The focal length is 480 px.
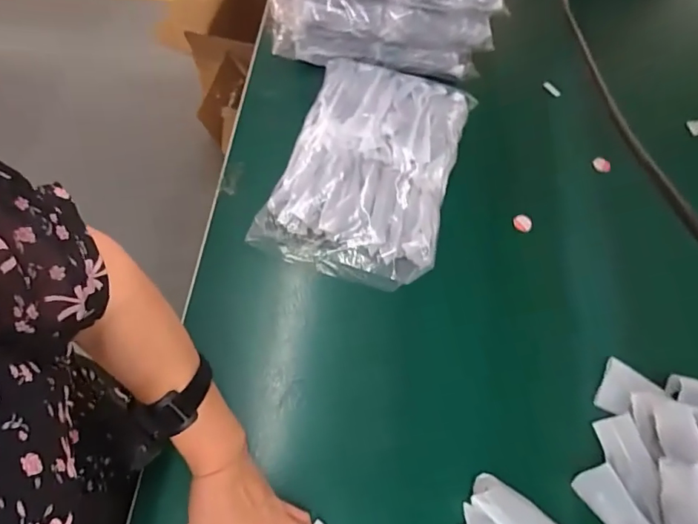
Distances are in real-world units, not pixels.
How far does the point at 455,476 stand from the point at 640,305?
0.330 metres

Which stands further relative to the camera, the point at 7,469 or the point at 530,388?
the point at 530,388

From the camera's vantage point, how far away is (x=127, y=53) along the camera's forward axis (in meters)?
2.051

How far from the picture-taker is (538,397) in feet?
2.199

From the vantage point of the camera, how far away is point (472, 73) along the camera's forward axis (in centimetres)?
73.9

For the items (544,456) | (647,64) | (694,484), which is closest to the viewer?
(694,484)

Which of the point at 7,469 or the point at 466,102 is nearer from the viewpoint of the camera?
the point at 7,469

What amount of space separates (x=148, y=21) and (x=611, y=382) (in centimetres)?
217.0

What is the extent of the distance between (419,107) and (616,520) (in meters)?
0.506

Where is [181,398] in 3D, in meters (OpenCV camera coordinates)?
(-0.140, 0.114, 0.386)

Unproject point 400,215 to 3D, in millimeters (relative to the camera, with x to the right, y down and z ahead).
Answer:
(62, -57, 585)

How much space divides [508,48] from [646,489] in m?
0.681

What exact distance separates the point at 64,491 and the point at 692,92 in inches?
47.58

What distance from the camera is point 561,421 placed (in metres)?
0.642

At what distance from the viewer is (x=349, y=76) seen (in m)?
0.656

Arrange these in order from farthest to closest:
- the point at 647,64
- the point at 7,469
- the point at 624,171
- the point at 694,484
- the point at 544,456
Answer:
the point at 647,64
the point at 624,171
the point at 544,456
the point at 694,484
the point at 7,469

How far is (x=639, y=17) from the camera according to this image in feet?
3.289

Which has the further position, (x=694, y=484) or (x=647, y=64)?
(x=647, y=64)

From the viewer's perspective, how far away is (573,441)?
0.626m

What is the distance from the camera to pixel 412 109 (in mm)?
640

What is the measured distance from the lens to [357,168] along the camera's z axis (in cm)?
62.2

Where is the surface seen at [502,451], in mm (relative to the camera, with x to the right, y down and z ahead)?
(201, 251, 647)

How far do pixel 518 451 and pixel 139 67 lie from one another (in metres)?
2.166
